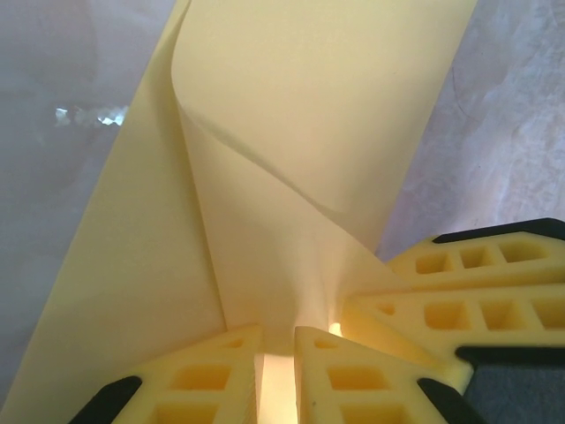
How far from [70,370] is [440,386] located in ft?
0.227

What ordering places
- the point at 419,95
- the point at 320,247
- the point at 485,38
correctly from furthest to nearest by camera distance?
the point at 485,38, the point at 419,95, the point at 320,247

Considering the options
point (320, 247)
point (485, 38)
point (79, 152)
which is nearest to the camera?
point (79, 152)

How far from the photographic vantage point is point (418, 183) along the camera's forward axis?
139 mm

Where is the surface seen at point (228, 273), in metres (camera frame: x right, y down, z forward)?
(-0.012, 0.015, 0.087)

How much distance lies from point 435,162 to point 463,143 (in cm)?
2.5

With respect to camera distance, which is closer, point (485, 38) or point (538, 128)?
point (485, 38)

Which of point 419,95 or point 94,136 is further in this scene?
point 419,95

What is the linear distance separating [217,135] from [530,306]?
80 millimetres

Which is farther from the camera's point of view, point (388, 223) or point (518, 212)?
point (518, 212)

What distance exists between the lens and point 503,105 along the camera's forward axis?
180 millimetres

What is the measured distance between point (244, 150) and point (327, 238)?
38 mm

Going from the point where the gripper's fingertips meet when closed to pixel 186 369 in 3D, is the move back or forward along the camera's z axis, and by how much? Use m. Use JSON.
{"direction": "back", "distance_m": 0.024}

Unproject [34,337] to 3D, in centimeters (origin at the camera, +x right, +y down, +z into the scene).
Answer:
(-4.3, 2.2, 6.1)

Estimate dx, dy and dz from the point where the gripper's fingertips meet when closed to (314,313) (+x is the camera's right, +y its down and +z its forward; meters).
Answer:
(0.011, -0.004, 0.014)

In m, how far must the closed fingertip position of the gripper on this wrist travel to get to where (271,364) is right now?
0.015

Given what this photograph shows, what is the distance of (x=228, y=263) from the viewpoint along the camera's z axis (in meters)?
0.086

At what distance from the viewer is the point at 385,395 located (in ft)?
0.190

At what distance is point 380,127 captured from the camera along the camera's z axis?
0.374 feet

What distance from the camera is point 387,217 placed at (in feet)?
0.429

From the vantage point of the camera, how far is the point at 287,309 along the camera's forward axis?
0.102 metres

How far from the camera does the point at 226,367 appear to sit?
6.9cm

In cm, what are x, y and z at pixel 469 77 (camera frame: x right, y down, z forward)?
(8.1, -5.8, 14.6)

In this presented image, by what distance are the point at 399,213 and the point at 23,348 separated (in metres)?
0.121

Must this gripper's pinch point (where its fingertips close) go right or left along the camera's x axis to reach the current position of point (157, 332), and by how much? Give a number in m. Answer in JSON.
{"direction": "left", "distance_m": 0.027}

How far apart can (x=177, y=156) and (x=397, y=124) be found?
3.20 inches

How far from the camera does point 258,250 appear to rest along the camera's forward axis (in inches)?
3.54
